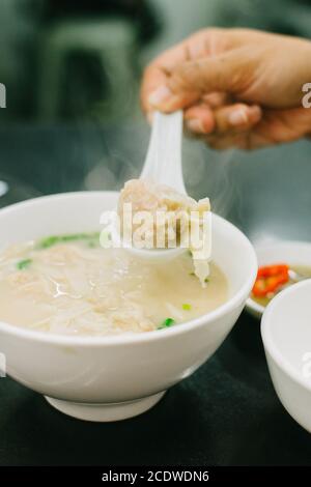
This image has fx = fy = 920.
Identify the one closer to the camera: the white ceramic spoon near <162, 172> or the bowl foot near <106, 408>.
bowl foot
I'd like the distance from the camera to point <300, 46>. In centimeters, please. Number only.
76.8
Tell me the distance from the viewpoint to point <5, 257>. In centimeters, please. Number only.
59.8
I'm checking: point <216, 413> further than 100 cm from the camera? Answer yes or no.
no
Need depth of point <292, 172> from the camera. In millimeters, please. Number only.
850
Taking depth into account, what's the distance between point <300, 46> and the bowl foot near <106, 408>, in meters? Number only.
0.388
